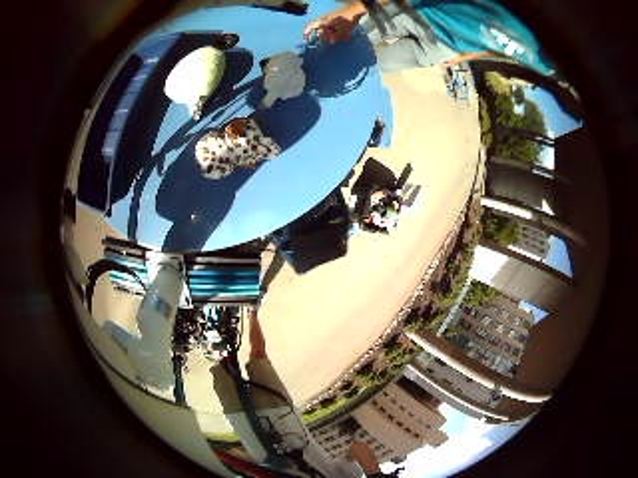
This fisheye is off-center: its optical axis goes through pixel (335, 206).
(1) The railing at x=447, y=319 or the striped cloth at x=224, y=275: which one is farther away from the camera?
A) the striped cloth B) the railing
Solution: B)
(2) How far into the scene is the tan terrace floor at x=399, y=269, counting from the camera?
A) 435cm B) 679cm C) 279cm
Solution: C)
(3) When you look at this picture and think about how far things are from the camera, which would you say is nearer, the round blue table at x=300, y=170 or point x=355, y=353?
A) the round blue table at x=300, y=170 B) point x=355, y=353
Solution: A)
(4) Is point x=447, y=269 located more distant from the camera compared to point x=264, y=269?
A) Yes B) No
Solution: A)
